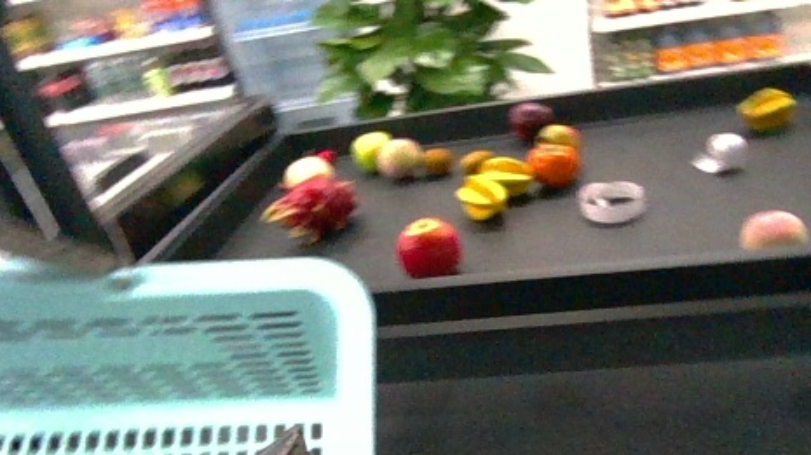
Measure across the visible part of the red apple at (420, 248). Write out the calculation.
Physical size ≈ 9.0 cm
Edge pixels: (398, 251), (459, 243)
Apparent size = √((459 − 398)² + (251 − 243)²) = 62 px
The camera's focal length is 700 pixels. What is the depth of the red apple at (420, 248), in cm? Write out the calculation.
Depth = focal length × physical size ÷ apparent size = 700 × 9.0 ÷ 62 = 101.6 cm
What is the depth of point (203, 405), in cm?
49.7
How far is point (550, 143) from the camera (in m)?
1.290
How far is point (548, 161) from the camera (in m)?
1.229
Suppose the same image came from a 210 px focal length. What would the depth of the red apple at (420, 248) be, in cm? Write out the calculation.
Depth = focal length × physical size ÷ apparent size = 210 × 9.0 ÷ 62 = 30.5 cm
